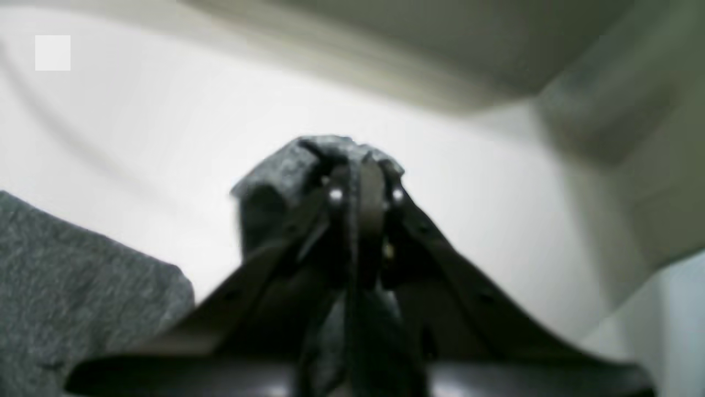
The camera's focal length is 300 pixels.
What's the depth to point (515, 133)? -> 46.6 cm or so.
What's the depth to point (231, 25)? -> 36.3 cm or so.
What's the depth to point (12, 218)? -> 20.2 cm or so.
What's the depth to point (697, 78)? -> 42.0 cm or so.
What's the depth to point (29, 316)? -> 18.0 cm or so.
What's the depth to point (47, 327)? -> 18.2 cm or so.
